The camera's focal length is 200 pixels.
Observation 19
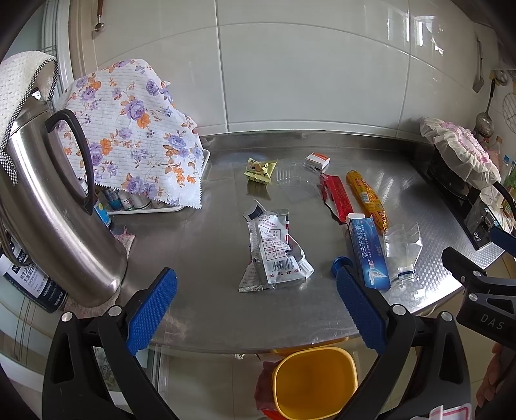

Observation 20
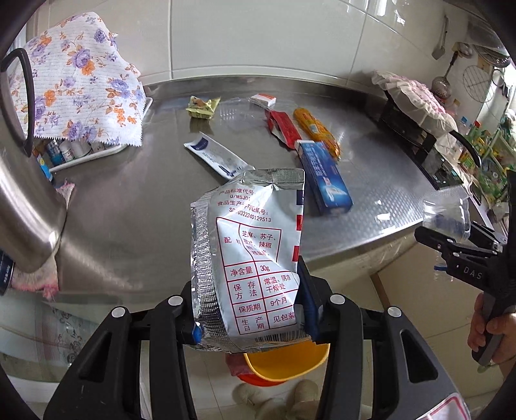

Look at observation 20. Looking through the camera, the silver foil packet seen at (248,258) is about 8.3 cm away.
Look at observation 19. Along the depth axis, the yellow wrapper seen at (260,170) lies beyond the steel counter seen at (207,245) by 8.9 cm.
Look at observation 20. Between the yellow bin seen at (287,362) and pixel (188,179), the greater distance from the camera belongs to the yellow bin seen at (287,362).
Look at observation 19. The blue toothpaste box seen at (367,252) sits 25.8 cm from the camera.
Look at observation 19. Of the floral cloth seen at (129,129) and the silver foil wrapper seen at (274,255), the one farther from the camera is the floral cloth.
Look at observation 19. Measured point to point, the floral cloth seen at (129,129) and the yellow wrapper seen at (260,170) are 29.9 cm apart.
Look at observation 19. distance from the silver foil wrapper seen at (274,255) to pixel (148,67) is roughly 46.9 cm
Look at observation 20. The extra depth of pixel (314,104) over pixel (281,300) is 42.6 cm.
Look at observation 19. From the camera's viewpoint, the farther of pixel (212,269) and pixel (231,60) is pixel (231,60).
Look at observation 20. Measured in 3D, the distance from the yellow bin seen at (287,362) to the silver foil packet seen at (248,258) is 54.9 cm.
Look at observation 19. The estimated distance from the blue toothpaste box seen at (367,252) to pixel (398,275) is 6.7 cm.
